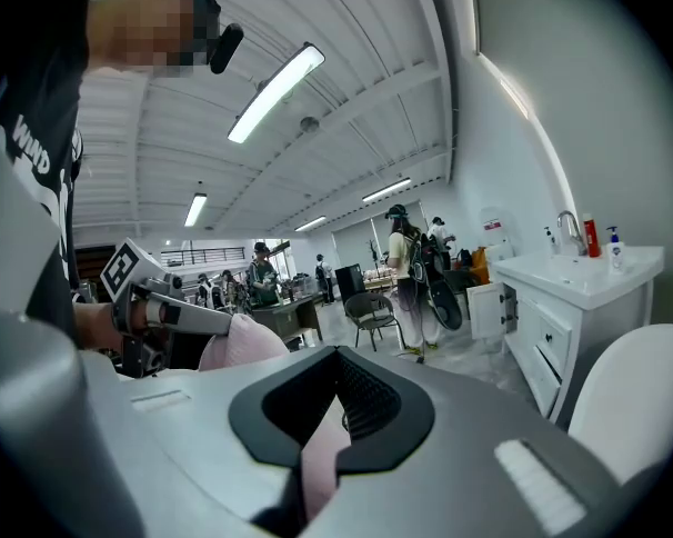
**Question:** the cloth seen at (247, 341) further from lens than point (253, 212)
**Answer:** no

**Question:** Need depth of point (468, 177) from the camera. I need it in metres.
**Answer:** 2.269 metres from the camera.

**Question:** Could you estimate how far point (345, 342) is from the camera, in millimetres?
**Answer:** 2246 millimetres or so.

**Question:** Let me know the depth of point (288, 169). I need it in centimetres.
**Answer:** That's 253.0 centimetres.

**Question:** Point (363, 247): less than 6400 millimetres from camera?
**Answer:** yes

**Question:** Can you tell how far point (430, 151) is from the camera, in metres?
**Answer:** 2.527 metres from the camera.

